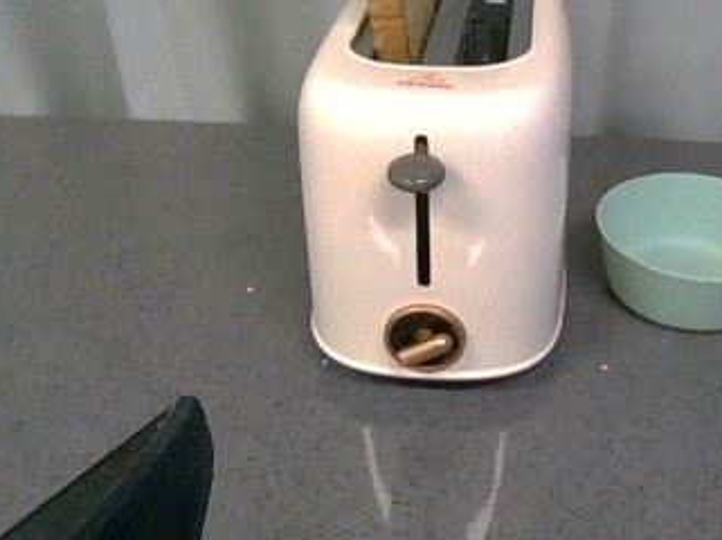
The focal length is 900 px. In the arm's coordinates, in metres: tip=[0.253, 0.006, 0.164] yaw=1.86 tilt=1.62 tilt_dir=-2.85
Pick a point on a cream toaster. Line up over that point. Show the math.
Cream toaster: pixel (432, 201)
Going straight down, the gripper lands: below the picture
Offset right in the picture ≈ -0.026 m
Offset up in the picture ≈ 0.274 m
Picture right, in the arm's axes = (cos(yaw), sin(yaw)) = (cos(1.86), sin(1.86)) = (-0.285, 0.958)
Picture up, in the arm's axes = (-sin(yaw), cos(yaw)) = (-0.958, -0.285)
Move = offset right * picture right + offset up * picture up = -0.026 * (-0.285, 0.958) + 0.274 * (-0.958, -0.285) = (-0.255, -0.103) m
Goal = tip + move = (0.253, 0.006) + (-0.255, -0.103) = (-0.002, -0.097) m
Distance to move = sqrt((-0.255)^2 + (-0.103)^2) = 0.275 m
Lined up before moving (within 0.02 m)? 0.275 >= 0.02, so no
